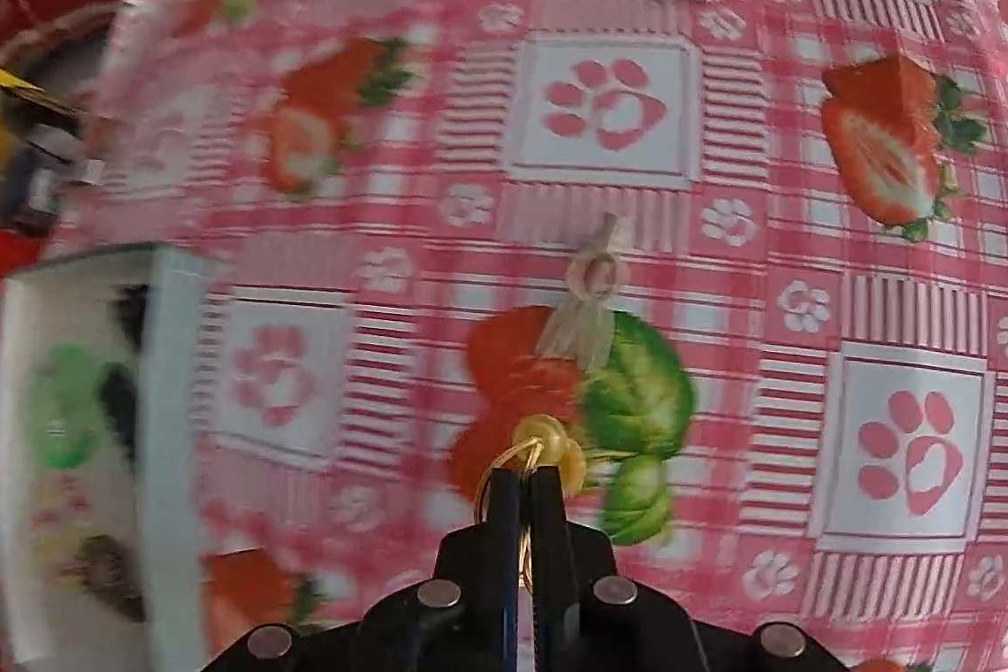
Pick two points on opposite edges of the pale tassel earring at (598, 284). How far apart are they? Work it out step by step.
Actual size: about 5.1 cm
Endpoints: (568, 360), (622, 227)
Apparent size = sqrt((622 - 568)^2 + (360 - 227)^2) = 144 px
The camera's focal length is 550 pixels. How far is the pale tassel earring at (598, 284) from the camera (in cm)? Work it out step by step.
Depth = focal length * actual size / apparent size = 550 * 5.1 / 144 = 19.5 cm
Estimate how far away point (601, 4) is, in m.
0.203
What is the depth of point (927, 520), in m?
0.149
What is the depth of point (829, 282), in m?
0.170
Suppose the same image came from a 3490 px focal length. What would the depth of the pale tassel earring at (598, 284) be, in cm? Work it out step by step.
Depth = focal length * actual size / apparent size = 3490 * 5.1 / 144 = 123.6 cm
